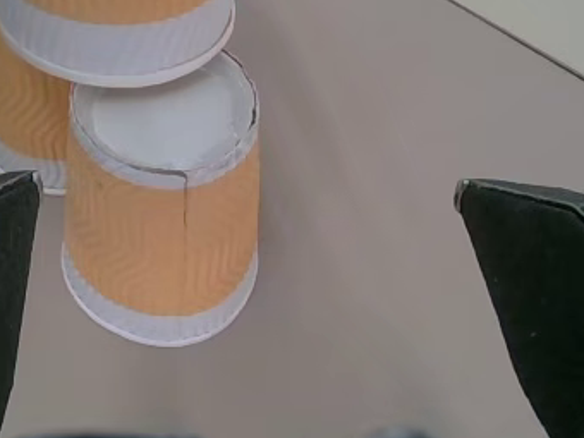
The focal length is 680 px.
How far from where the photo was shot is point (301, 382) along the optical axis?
0.221 m

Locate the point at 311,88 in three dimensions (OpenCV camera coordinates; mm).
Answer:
(9, -58, 298)

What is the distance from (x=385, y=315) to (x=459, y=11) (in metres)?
0.182

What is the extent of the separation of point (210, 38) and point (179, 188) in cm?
4.2

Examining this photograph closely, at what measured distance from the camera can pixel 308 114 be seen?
0.946 ft

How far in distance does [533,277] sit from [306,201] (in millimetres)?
176

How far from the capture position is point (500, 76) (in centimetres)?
32.4

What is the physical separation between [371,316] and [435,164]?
0.079 metres

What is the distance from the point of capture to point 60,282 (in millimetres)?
223

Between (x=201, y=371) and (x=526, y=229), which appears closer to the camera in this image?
(x=526, y=229)

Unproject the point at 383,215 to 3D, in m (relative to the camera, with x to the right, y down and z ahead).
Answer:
(0.034, -0.002, 0.265)

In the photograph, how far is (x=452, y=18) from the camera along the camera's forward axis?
0.344 meters

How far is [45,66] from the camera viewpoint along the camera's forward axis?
172 millimetres

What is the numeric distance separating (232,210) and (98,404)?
0.071 meters

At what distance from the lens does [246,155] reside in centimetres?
19.3

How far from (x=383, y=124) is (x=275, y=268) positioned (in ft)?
0.291

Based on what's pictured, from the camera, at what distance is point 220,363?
219 mm

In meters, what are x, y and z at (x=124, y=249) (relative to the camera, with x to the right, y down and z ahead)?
(-0.048, 0.009, 0.193)

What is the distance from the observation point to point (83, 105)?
176 millimetres

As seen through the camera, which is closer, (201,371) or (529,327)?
(529,327)

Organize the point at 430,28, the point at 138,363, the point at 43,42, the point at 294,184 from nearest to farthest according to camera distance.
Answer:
the point at 43,42, the point at 138,363, the point at 294,184, the point at 430,28

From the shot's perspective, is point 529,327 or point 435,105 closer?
point 529,327

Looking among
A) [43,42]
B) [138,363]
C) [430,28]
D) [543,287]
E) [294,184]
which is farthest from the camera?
[430,28]
